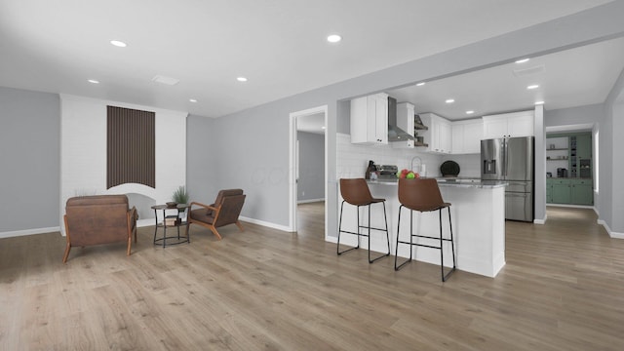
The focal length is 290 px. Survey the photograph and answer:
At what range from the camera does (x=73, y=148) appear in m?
5.57

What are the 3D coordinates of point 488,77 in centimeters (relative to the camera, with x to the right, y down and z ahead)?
(272, -151, 447)

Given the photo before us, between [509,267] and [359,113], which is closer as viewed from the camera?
[509,267]

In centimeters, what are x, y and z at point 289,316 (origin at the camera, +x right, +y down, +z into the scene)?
(-18, 113, 234)

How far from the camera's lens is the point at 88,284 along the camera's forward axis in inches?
119

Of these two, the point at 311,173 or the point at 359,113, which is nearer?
the point at 359,113

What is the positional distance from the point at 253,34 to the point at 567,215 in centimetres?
849

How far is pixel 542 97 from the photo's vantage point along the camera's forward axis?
5.63 m

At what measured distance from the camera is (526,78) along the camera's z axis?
177 inches

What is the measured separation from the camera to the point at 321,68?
4.02 metres

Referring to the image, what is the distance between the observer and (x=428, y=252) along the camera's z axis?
3643 mm

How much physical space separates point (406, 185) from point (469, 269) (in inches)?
48.6

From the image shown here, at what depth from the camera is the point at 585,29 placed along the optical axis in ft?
8.25

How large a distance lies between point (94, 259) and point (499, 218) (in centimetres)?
514

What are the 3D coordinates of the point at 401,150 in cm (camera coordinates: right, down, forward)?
(207, -58, 674)

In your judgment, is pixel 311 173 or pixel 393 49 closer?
pixel 393 49

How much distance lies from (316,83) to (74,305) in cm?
402

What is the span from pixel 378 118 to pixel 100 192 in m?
5.62

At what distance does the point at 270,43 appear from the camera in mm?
3268

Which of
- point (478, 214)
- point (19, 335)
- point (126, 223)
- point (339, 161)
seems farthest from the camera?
point (339, 161)

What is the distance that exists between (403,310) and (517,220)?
5.75m

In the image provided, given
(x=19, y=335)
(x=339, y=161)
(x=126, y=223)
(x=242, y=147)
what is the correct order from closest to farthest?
1. (x=19, y=335)
2. (x=126, y=223)
3. (x=339, y=161)
4. (x=242, y=147)

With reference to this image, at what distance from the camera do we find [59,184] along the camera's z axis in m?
5.49
